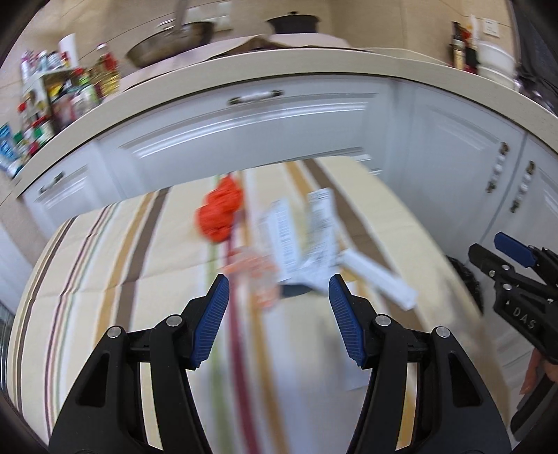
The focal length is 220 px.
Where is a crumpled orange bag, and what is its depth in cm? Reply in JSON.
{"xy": [220, 215], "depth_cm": 24.6}
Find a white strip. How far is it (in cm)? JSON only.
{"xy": [377, 276], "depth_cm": 18.9}
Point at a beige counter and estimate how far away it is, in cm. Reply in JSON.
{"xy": [279, 66], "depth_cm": 36.4}
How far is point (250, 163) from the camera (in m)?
0.516
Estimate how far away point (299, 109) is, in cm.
46.1
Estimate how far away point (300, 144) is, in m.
0.523
